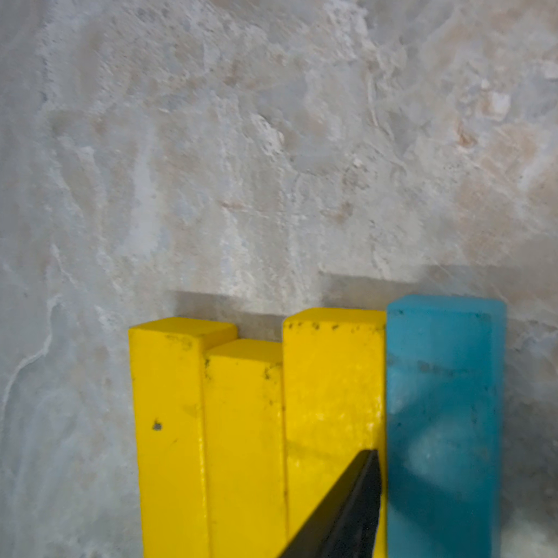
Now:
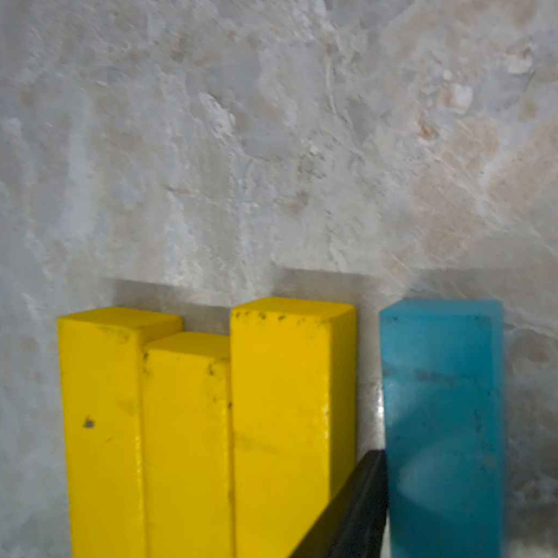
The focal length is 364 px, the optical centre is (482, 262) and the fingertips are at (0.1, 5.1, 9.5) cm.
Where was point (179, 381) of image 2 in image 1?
[237, 385]
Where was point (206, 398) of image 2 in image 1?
[262, 401]
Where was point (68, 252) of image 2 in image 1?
[135, 267]
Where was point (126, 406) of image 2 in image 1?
[190, 409]
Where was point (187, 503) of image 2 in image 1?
[245, 501]
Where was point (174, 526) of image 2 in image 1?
[234, 523]
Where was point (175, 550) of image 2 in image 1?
[235, 546]
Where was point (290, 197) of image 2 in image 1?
[336, 208]
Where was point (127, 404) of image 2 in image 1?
[191, 407]
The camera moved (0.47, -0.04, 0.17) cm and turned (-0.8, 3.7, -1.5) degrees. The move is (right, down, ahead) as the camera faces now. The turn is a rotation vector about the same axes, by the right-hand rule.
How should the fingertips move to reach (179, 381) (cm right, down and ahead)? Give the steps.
Match in image 1: (237, 385)
Lens distortion: small
With the camera's turn undone = (237, 385) rotated by (0.8, -3.7, 1.5) degrees = (199, 378)
Shift in x = 199 − 179 = 20 px
Pixels from centre = 199 − 482 = -283 px
Depth = (focal length × move right − pixels from centre × move ahead) ÷ shift = (364 × 0.47 − (-283) × 0.17) ÷ 20 = (171.08 − (-48.11)) ÷ 20 = 219.19 ÷ 20 = 11.0 cm
Right of the camera ≈ -9.2 cm
Down from the camera ≈ 3.3 cm
From the fingertips = (right, down, depth) − fingertips = (-9.2, 3.3, 11.0) − (0.1, 5.1, 9.5) = (-9.3, -1.8, 1.5) cm
Between the fingers? no
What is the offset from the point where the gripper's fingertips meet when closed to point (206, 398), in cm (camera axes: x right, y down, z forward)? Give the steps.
Match in image 1: (262, 401)
Lens distortion: small
With the camera's turn undone = (262, 401) rotated by (0.8, -3.7, 1.5) degrees = (226, 395)
Shift in x = 226 − 206 = 20 px
Pixels from centre = 226 − 482 = -256 px
Depth = (focal length × move right − pixels from centre × move ahead) ÷ shift = (364 × 0.47 − (-256) × 0.17) ÷ 20 = (171.08 − (-43.52)) ÷ 20 = 214.6 ÷ 20 = 10.7 cm
Right of the camera ≈ -8.1 cm
Down from the camera ≈ 3.7 cm
From the fingertips = (right, down, depth) − fingertips = (-8.1, 3.7, 10.7) − (0.1, 5.1, 9.5) = (-8.2, -1.4, 1.2) cm
Between the fingers? no
